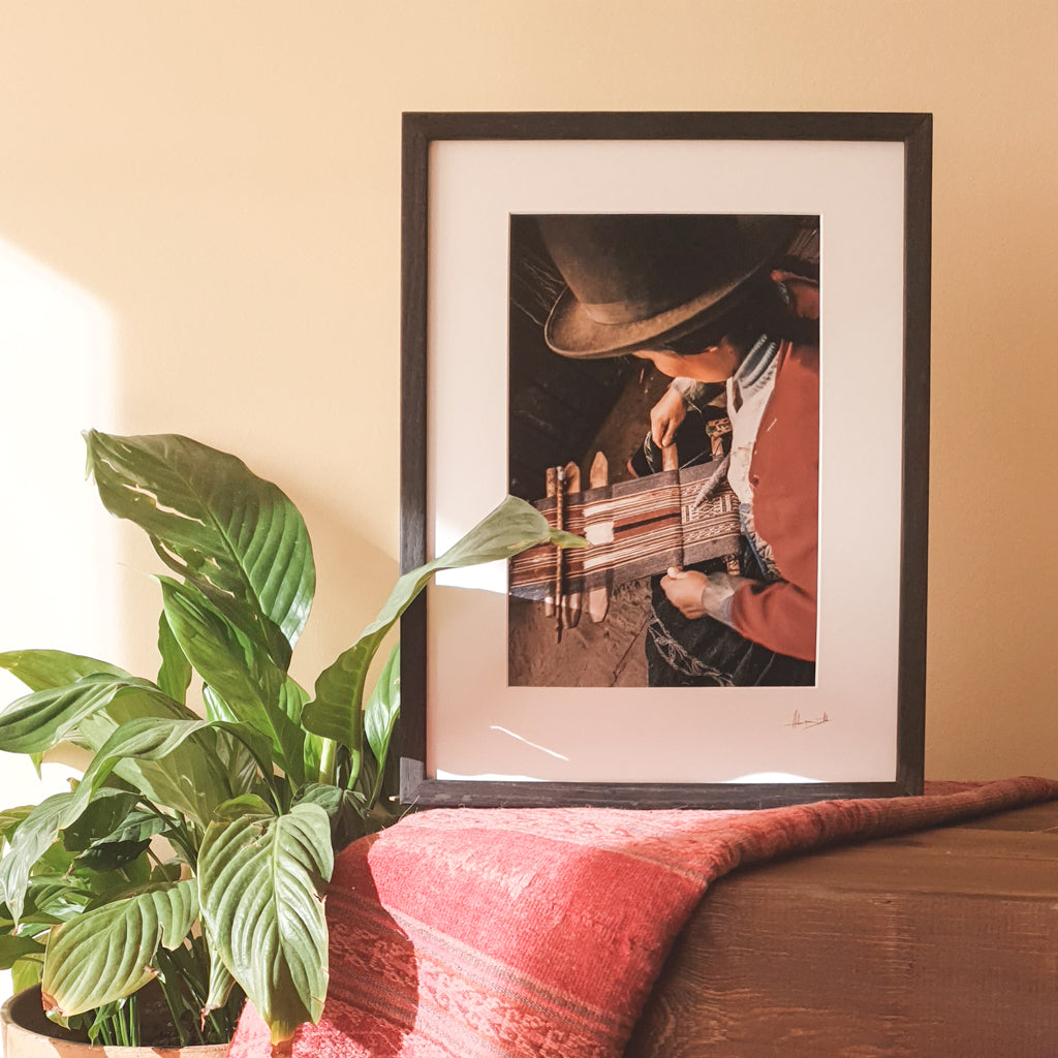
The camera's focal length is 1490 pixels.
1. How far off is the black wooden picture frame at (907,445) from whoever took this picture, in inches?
around 36.2 in
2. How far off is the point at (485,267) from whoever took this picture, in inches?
around 36.9 in
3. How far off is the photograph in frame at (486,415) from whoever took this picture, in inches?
around 36.8 in
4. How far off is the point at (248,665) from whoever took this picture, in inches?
around 36.6 in
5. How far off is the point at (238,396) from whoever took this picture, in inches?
around 43.7 in
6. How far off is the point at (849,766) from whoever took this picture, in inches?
around 36.2 in
